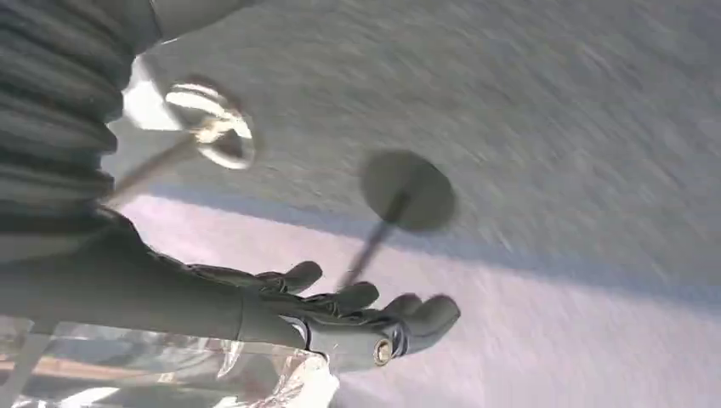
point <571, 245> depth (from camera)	36.2 inches
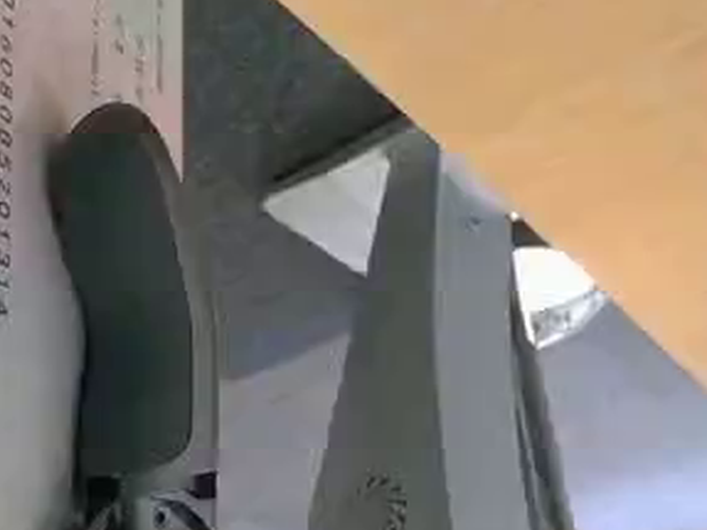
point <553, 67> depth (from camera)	11.1 inches
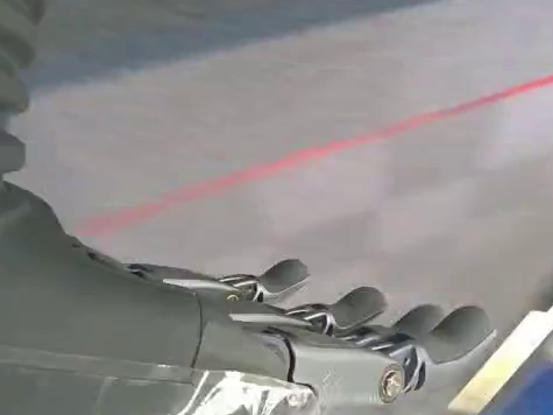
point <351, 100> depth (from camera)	65.8 inches
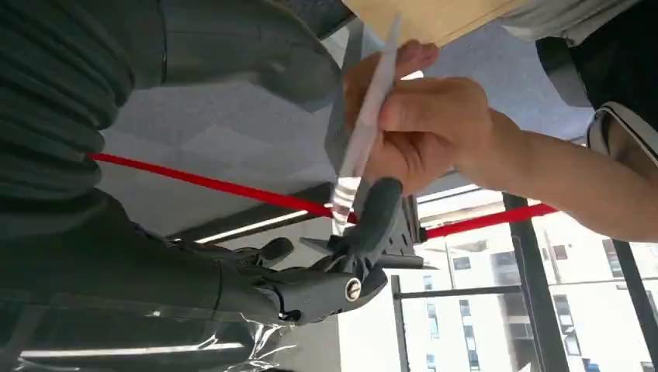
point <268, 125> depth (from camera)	89.3 inches
